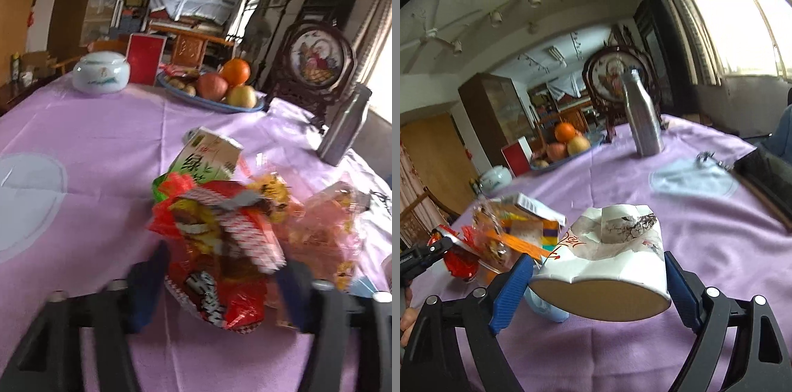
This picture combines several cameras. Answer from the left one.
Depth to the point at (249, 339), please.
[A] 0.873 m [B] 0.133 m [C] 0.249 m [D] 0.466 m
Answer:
[B] 0.133 m
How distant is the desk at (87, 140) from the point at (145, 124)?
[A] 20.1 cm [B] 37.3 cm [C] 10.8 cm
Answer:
[C] 10.8 cm
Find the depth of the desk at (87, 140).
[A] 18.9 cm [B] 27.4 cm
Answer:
[B] 27.4 cm
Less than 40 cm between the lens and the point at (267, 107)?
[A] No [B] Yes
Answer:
[A] No
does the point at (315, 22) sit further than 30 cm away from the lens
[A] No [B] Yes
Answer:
[B] Yes
